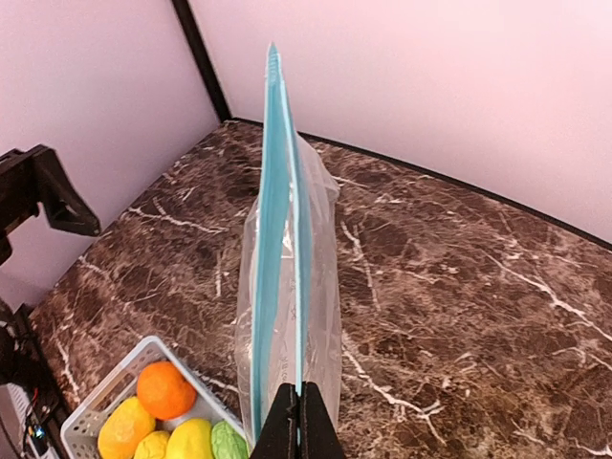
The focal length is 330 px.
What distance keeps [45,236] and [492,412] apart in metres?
0.864

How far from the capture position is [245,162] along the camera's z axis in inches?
27.09

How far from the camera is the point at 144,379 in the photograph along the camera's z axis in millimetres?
343

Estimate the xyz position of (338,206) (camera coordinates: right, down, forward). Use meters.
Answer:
(0.071, -0.041, 0.556)

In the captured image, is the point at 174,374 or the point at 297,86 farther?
the point at 297,86

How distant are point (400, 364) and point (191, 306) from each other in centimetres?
31.9

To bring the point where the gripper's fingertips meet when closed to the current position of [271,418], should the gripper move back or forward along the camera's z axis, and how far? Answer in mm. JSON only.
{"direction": "back", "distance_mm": 22}

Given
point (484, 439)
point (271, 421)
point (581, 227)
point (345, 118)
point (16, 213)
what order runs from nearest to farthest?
point (271, 421) → point (16, 213) → point (484, 439) → point (581, 227) → point (345, 118)

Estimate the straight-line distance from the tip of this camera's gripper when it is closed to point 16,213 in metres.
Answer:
0.255

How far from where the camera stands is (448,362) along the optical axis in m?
0.358

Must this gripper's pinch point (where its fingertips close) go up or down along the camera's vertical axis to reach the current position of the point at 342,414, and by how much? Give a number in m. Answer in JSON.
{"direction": "down", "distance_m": 0.168}

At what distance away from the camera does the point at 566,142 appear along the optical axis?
14.28 inches

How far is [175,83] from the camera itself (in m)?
0.721

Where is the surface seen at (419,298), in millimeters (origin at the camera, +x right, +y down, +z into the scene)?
(167, 94, 421)

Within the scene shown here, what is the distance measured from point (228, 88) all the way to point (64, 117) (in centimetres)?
41.7

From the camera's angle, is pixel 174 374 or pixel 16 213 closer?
pixel 16 213

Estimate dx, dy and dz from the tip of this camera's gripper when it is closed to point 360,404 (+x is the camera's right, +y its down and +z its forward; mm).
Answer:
(75, 157, 257)

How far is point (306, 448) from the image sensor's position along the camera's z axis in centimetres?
6.1

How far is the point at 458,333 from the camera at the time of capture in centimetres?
37.7

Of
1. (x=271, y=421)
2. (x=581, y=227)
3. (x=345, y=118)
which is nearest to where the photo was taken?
(x=271, y=421)

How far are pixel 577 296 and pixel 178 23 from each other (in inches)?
38.13

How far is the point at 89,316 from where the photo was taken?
51.1cm

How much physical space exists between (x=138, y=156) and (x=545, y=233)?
33.81 inches

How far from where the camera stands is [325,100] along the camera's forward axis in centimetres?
62.8

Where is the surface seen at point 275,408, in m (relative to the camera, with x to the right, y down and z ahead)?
(-0.005, 0.046, 0.076)
